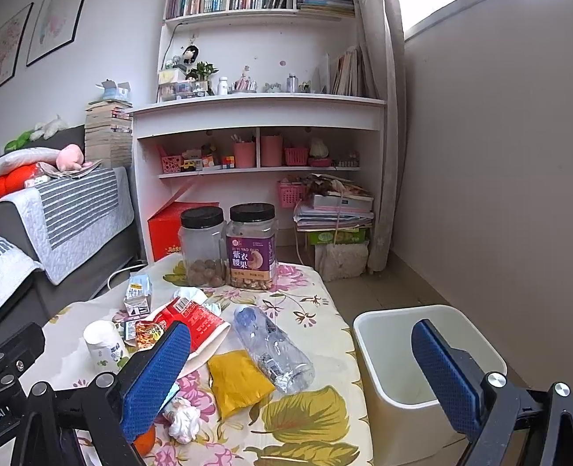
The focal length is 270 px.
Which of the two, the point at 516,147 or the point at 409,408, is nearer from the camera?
the point at 409,408

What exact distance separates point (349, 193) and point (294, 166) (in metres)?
0.323

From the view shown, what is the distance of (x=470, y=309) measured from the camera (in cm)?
65.8

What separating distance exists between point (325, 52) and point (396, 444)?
1.603m

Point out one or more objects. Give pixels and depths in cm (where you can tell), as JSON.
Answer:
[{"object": "white bin", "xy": [423, 385]}, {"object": "bottle", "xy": [274, 348], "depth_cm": 32.8}]

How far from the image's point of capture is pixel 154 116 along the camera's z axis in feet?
2.884

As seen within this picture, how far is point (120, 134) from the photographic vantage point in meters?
1.086

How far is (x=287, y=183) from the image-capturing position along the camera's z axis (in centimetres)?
133.1

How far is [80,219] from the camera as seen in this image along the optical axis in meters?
0.814

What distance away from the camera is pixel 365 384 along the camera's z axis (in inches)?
12.73

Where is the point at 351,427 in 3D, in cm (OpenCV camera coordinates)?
(7.1, 22.0, 24.4)

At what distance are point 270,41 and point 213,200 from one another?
36.53 inches

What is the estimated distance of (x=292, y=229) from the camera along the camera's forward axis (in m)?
1.472

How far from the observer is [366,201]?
108.0cm

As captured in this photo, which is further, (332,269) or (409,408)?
(332,269)

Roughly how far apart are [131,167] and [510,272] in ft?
5.349

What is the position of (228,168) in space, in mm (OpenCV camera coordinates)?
(-276, -306, 1243)

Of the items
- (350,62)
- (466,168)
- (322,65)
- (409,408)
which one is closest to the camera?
(409,408)
